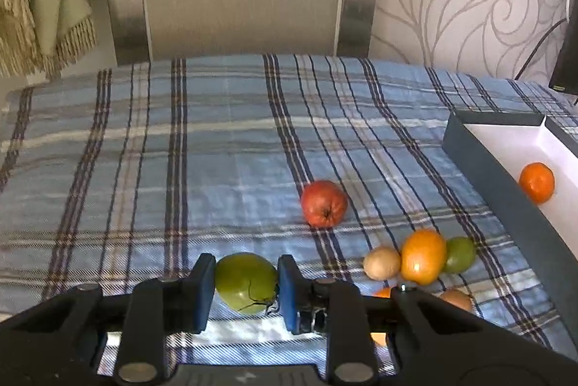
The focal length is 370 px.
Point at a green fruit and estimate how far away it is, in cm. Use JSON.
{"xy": [245, 282], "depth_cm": 13.6}
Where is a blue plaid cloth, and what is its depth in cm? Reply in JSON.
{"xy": [160, 174], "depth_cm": 30.8}
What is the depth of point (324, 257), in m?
0.243
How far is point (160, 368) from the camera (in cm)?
6.2
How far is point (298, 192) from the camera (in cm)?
29.4
